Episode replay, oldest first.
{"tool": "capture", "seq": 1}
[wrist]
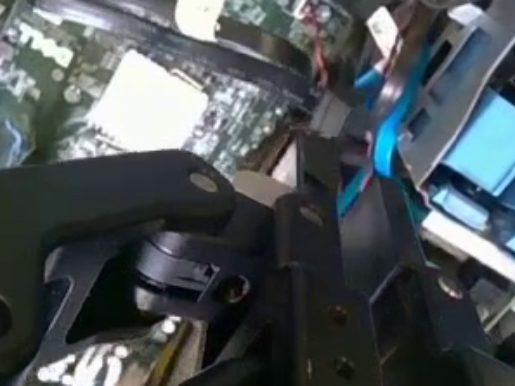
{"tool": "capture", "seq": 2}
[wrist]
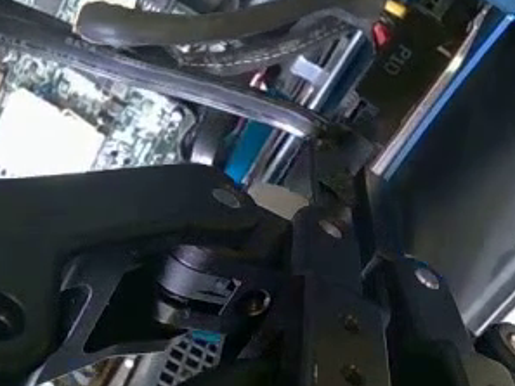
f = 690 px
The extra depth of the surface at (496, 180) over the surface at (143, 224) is 12.3 centimeters.
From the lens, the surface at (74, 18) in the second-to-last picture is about 19.7 centimeters away.
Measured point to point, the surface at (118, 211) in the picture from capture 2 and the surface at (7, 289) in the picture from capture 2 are 2.4 centimeters apart.
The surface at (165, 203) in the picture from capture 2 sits 10.2 centimeters from the camera.
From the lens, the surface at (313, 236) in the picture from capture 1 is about 11.1 centimeters away.
